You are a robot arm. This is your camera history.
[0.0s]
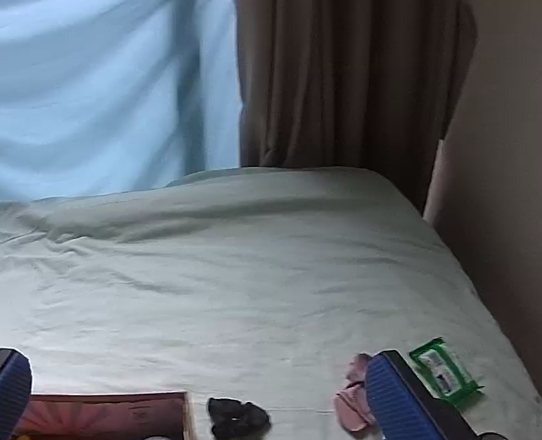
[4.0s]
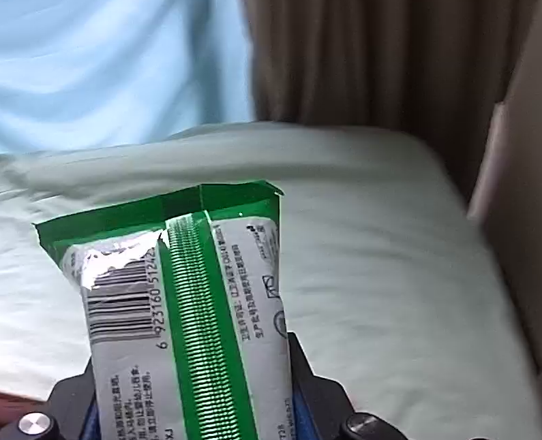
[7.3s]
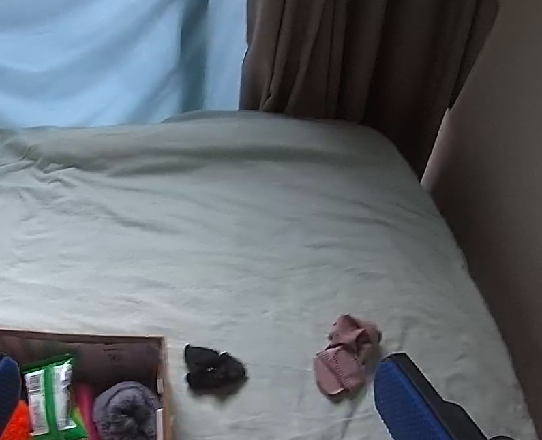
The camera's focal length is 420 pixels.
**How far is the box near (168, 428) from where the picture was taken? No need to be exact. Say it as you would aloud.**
thirty-seven centimetres

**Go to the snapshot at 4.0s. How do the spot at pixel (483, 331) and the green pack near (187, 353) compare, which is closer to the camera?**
the green pack near (187, 353)

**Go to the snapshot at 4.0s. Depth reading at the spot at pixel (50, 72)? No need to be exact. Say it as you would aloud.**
ninety-three centimetres

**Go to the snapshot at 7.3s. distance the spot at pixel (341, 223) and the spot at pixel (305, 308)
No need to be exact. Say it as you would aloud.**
twenty centimetres

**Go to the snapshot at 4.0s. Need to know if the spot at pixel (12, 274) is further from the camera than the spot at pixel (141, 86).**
nope

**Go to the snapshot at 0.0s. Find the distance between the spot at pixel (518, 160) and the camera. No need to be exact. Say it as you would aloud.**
seventy-eight centimetres

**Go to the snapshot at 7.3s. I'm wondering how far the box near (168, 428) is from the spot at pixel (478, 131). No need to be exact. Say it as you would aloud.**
ninety centimetres

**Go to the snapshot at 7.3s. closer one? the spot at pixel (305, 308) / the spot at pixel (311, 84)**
the spot at pixel (305, 308)

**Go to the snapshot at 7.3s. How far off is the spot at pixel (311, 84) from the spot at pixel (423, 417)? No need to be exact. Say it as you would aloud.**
ninety-three centimetres

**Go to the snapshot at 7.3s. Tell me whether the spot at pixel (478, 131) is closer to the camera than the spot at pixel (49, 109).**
yep

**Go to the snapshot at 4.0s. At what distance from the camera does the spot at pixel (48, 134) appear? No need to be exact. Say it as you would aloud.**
one hundred five centimetres

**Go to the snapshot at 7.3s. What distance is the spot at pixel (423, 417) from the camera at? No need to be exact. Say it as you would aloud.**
nine centimetres

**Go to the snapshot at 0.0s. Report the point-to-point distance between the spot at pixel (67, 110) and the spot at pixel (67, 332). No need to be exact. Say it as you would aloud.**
sixty-seven centimetres

